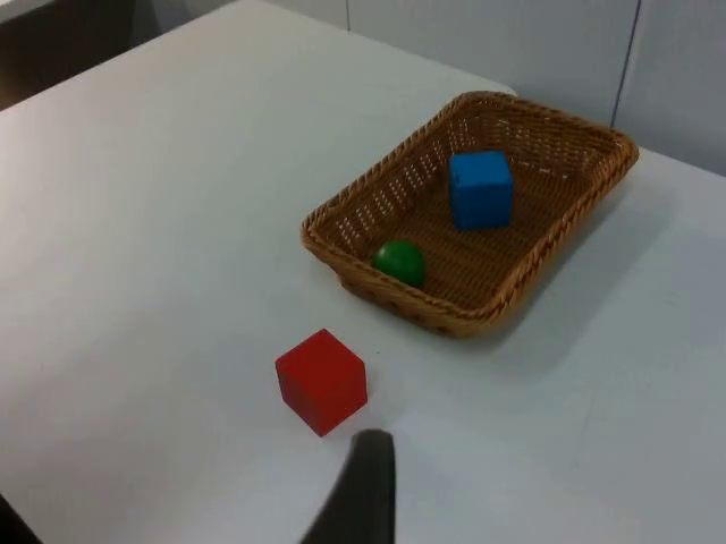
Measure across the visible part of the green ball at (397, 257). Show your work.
Real size ≈ 3.9 cm
Edge pixels: (380, 249), (423, 271)
Apparent size = √((423 − 380)² + (271 − 249)²) = 48 px
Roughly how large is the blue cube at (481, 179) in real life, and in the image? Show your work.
Real size ≈ 6.7 cm
Edge pixels: (481, 153), (481, 228)
Apparent size = 228 − 153 = 75 px
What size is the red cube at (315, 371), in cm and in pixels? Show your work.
Real size ≈ 6.4 cm
Edge pixels: (297, 347), (349, 415)
Apparent size = √((349 − 297)² + (415 − 347)²) = 86 px
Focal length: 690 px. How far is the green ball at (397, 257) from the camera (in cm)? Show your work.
Distance from the camera = focal length × real size / apparent size = 690 × 3.9 / 48 = 56.1 cm
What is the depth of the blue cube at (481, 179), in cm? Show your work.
Distance from the camera = focal length × real size / apparent size = 690 × 6.7 / 75 = 61.6 cm
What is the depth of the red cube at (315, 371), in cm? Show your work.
Distance from the camera = focal length × real size / apparent size = 690 × 6.4 / 86 = 51.3 cm
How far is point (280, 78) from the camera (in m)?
0.894
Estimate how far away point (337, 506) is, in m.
0.089
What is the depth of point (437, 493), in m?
0.472
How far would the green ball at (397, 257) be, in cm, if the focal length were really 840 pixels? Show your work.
Distance from the camera = focal length × real size / apparent size = 840 × 3.9 / 48 = 68.2 cm
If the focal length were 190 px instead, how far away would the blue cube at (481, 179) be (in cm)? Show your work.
Distance from the camera = focal length × real size / apparent size = 190 × 6.7 / 75 = 17.0 cm
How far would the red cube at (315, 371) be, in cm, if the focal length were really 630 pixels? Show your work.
Distance from the camera = focal length × real size / apparent size = 630 × 6.4 / 86 = 46.9 cm
